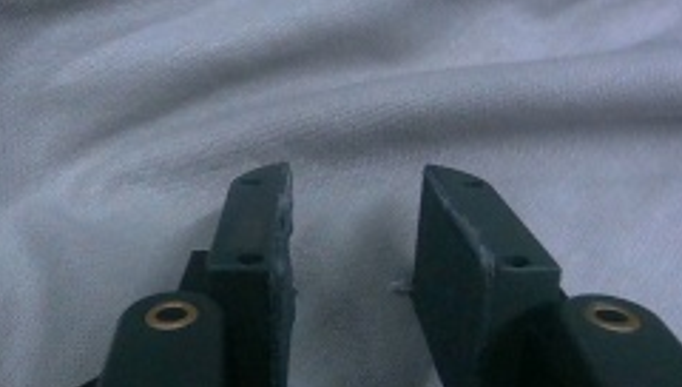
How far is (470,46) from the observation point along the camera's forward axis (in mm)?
127

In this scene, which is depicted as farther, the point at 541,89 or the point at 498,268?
the point at 541,89

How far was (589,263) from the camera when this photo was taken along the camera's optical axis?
0.333 ft

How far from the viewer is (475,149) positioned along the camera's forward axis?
4.37 inches

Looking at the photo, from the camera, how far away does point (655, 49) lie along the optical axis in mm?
122

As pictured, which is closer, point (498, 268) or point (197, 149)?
point (498, 268)

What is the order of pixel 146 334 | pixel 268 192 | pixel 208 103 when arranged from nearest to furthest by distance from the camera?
pixel 146 334 → pixel 268 192 → pixel 208 103

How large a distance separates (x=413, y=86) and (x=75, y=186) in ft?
0.199

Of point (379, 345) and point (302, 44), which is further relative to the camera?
point (302, 44)

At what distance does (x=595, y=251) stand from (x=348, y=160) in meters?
0.043

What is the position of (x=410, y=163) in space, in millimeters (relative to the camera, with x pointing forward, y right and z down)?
(108, 12, -5)

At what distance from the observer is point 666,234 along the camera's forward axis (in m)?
0.105

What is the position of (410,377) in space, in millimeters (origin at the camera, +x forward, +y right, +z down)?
(90, 10, 27)

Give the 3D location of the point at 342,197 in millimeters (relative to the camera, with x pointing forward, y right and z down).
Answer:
(104, 0, 1)

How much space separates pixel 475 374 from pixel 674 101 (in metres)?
0.070

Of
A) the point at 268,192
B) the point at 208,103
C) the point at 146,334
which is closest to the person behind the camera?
the point at 146,334

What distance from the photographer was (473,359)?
0.246ft

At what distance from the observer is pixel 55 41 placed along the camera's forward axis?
114 millimetres

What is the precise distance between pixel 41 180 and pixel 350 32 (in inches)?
2.43

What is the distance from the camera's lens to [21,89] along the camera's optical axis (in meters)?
0.107

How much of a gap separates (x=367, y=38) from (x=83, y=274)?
6.7 cm

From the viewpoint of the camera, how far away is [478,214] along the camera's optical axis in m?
0.082

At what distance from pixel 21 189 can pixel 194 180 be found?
29 millimetres
